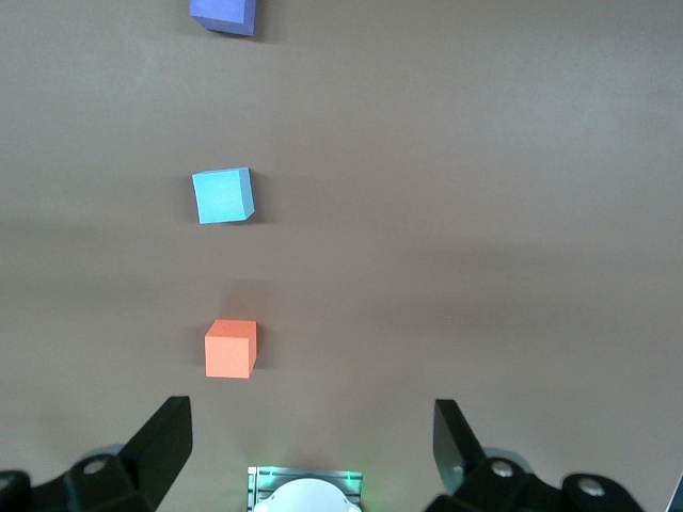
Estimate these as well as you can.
Across, is the blue block at column 224, row 196 bigger than 3.2 centimeters? Write 1 for yes and 0 for no.
1
Checking: how far is the orange block at column 231, row 338 from my camera right now? Give it in cm. Just the number.
56.3
